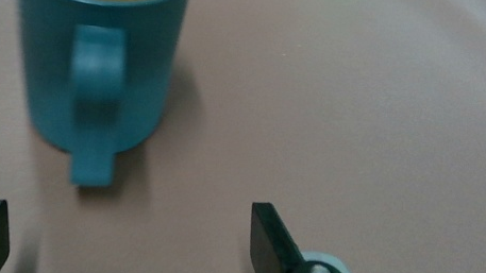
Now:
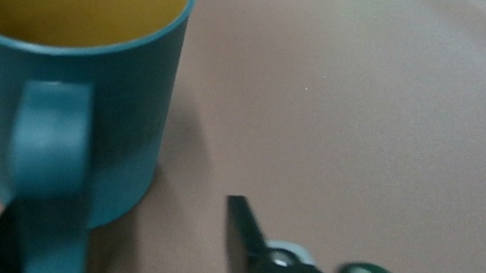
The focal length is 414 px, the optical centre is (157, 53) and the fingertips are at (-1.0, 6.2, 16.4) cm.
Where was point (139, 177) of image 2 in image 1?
[151, 113]
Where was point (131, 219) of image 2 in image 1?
[142, 149]
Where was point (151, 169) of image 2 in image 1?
[159, 109]
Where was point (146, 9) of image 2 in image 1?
out of view
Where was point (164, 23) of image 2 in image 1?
out of view
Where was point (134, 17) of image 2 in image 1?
out of view
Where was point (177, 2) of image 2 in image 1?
out of view
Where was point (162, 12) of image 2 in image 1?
out of view
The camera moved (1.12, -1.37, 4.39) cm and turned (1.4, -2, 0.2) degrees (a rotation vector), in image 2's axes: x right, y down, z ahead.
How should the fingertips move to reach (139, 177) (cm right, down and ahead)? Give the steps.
In image 1: (151, 113)
Lens distortion: small
Without the rotation = (151, 113) rotated by (-1.4, 2, -0.2) degrees = (166, 123)
Parallax in y = 123 - 177 = -54 px
Pixels from centre = 123 - 53 = 70 px
Depth = (focal length · move down - pixels from centre · move ahead) / parallax = (414 · (-1.37) - 70 · 4.39) / (-54) = (-567.18 - 307.3) / (-54) = -874.48 / (-54) = 16.2 cm
Right of the camera = (x - centre x) · depth / focal length = (139 - 157) · 16.2 / 414 = -0.7 cm
Down from the camera = (y - centre y) · depth / focal length = (177 - 53) · 16.2 / 414 = 4.9 cm
From the fingertips = (right, down, depth) - fingertips = (-0.7, 4.9, 16.2) - (-1.0, 6.2, 16.4) = (0.3, -1.3, -0.2) cm
If I closed now, would that point be between the fingertips? maybe
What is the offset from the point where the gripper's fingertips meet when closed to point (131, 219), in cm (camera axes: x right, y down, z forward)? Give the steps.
In image 1: (142, 149)
Lens distortion: small
Without the rotation = (142, 149) rotated by (-1.4, 2, -0.2) degrees = (157, 160)
Parallax in y = 160 - 219 = -59 px
Pixels from centre = 160 - 53 = 107 px
Depth = (focal length · move down - pixels from centre · move ahead) / parallax = (414 · (-1.37) - 107 · 4.39) / (-59) = (-567.18 - 469.73) / (-59) = -1036.91 / (-59) = 17.6 cm
Right of the camera = (x - centre x) · depth / focal length = (131 - 157) · 17.6 / 414 = -1.1 cm
Down from the camera = (y - centre y) · depth / focal length = (219 - 53) · 17.6 / 414 = 7.1 cm
From the fingertips = (right, down, depth) - fingertips = (-1.1, 7.1, 17.6) - (-1.0, 6.2, 16.4) = (-0.1, 0.9, 1.2) cm
If I closed now, would that point be between the fingertips? maybe
